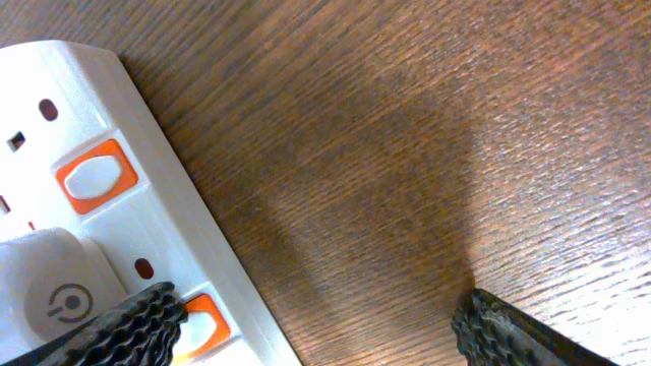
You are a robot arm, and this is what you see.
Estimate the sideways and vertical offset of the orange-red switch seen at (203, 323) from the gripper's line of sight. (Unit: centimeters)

3.5 cm left / 0.8 cm down.

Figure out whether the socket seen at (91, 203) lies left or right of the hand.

Left.

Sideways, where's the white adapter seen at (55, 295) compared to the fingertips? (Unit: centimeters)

6.1 cm left.

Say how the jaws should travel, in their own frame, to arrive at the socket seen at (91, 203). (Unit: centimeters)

6.8 cm left / 2.6 cm up / 1.2 cm forward.

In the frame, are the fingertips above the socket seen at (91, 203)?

No.

